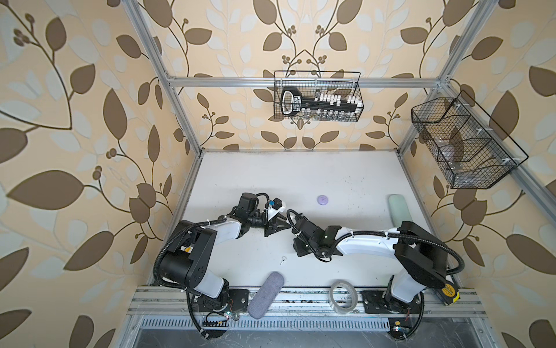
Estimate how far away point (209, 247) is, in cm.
48.0
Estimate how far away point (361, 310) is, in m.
0.74
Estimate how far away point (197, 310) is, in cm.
73.1
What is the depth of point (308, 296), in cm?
76.5
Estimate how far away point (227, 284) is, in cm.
68.6
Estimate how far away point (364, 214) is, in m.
0.98
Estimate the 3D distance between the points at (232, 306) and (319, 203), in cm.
53.8
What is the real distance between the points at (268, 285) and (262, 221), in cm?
22.3
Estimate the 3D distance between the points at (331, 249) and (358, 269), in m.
0.34
